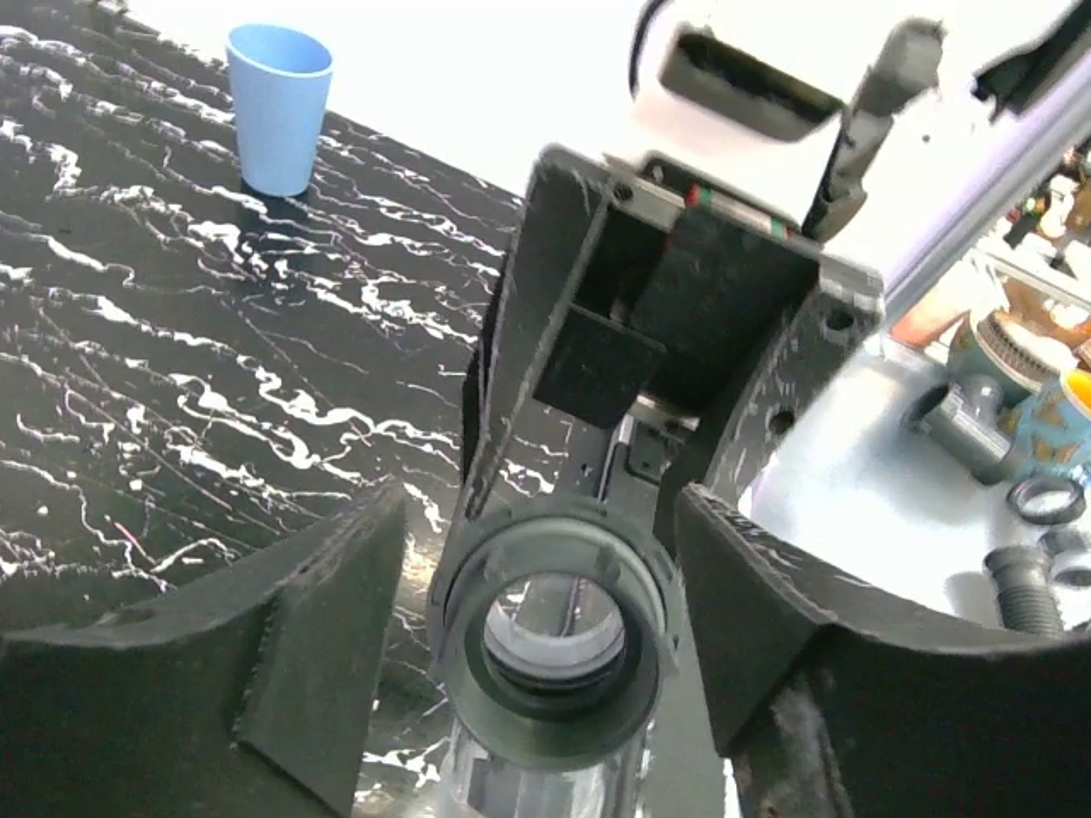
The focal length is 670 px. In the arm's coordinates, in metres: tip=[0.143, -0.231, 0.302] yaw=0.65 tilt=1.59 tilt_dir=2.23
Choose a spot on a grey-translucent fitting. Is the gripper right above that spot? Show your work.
Grey-translucent fitting: at (554, 706)
Where the gripper would land: (511, 548)
Error right in the picture ≈ 0.023 m
Error up in the picture ≈ -0.025 m
Picture right, in the arm's axes = (cos(yaw), sin(yaw)) = (cos(0.65), sin(0.65)) = (0.796, 0.605)
Picture up, in the arm's axes = (-sin(yaw), cos(yaw)) = (-0.605, 0.796)
Move = error right × picture right + error up × picture up = 0.023 × (0.796, 0.605) + (-0.025) × (-0.605, 0.796) = (0.033, -0.006) m
Target = tip + move = (0.143, -0.231) + (0.033, -0.006) = (0.176, -0.237) m
Length of the move = √(0.033² + (-0.006)²) = 0.034 m
Lined up (within 0.02 m)? 0.034 ≥ 0.02, so no
